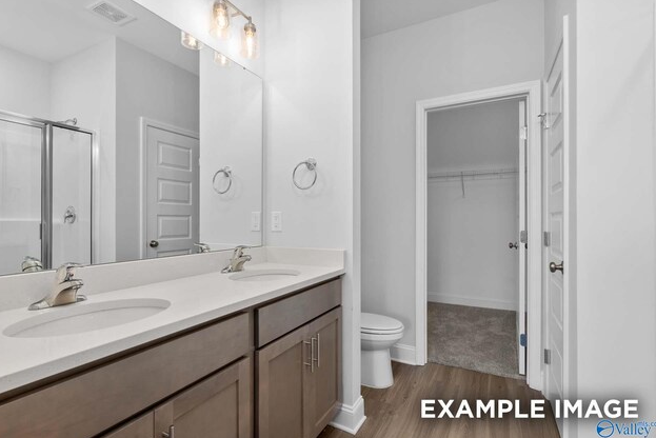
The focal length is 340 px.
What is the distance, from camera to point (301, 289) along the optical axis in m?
1.47

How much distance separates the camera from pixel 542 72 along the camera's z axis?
7.29ft

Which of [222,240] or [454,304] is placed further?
[454,304]

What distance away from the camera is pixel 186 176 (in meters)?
1.67

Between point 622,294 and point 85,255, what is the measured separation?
209 cm

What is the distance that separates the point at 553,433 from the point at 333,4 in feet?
8.54

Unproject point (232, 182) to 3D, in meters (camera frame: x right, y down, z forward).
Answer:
(-0.55, -0.21, 1.92)

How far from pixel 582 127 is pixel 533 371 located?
1.61m

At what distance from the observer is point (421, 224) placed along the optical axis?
102 inches

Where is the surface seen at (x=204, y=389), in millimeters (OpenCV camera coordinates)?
(-357, 492, 971)

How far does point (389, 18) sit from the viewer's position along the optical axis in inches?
103

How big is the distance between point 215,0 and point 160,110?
2.24 feet

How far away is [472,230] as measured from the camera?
414cm

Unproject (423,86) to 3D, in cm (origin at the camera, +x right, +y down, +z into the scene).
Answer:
(75, -103, 263)

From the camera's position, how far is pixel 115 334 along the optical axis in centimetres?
77

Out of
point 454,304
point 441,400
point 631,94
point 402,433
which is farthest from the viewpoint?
point 454,304

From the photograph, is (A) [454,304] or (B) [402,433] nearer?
(B) [402,433]

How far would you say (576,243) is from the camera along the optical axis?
1411mm

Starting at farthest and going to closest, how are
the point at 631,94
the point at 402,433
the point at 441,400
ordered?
the point at 441,400 → the point at 402,433 → the point at 631,94

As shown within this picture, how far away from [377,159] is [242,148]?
1221mm

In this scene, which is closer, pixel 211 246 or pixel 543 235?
pixel 211 246

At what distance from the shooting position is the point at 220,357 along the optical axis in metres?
1.04

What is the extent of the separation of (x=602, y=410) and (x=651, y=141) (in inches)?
43.1
